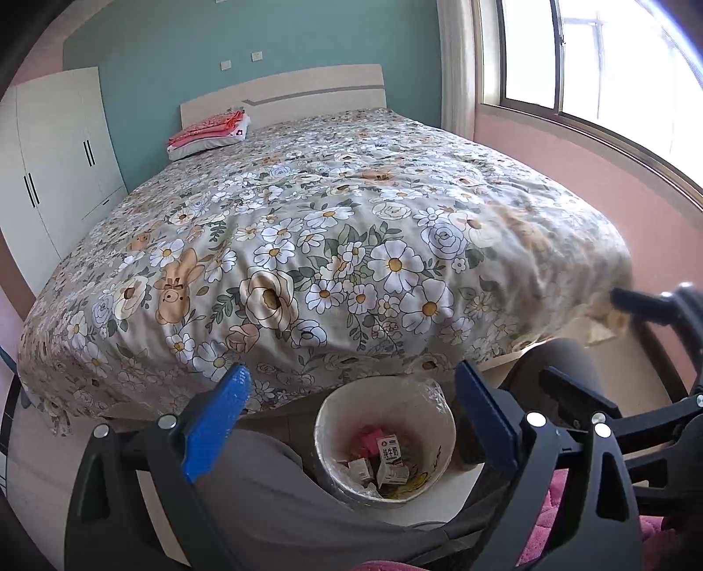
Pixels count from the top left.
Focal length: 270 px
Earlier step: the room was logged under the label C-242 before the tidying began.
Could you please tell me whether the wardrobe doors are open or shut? The wardrobe doors are shut.
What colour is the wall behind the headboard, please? Teal green
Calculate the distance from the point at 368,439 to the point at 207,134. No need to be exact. Roughly 2053 millimetres.
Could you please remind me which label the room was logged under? The room was logged under the label C-242.
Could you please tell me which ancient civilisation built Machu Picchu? The Inca
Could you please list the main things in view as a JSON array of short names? ["bed", "floral bedspread", "pillow", "wardrobe", "window", "curtain", "waste bin", "gripper arms"]
